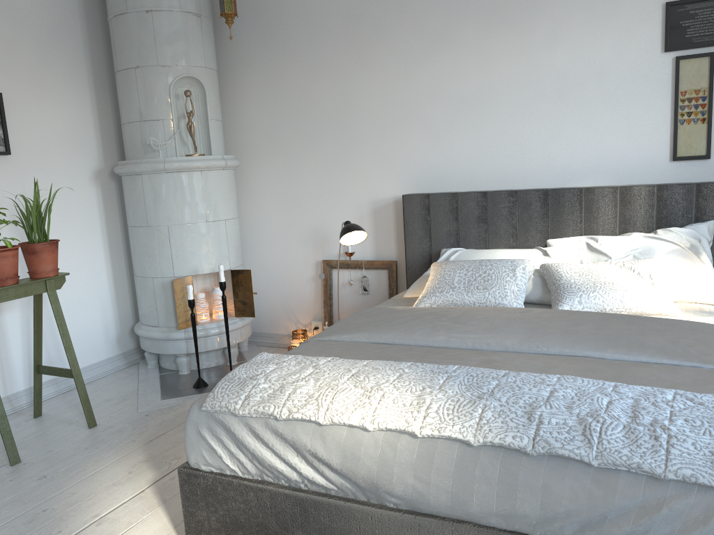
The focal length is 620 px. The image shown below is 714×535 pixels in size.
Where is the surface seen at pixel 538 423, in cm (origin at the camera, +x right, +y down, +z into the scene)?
(44, 35, 150)

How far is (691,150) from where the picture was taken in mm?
3071

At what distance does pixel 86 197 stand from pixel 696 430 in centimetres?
361

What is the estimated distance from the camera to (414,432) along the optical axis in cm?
158

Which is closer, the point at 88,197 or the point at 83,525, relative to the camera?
the point at 83,525

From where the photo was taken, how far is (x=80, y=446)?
115 inches

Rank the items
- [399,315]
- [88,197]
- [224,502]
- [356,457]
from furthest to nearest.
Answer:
[88,197], [399,315], [224,502], [356,457]

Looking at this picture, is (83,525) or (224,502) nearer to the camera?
(224,502)

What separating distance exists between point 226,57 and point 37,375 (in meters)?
2.35

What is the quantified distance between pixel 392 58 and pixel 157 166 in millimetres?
1522

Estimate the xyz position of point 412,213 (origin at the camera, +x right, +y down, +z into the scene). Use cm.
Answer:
(32, -38, 362)

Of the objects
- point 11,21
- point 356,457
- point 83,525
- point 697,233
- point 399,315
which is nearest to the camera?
point 356,457

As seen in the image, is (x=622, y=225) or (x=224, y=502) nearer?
(x=224, y=502)

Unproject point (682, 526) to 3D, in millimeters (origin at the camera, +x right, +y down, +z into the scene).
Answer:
(697, 532, 1325)

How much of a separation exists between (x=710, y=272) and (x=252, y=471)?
86.9 inches

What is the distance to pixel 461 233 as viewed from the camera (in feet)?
11.5

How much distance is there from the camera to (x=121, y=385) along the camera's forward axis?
12.4ft

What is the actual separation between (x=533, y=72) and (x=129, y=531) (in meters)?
2.91

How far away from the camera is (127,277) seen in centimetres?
420

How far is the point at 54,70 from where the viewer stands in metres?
3.66

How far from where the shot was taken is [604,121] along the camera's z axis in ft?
10.6

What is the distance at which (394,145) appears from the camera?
148 inches

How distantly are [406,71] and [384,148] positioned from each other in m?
0.47
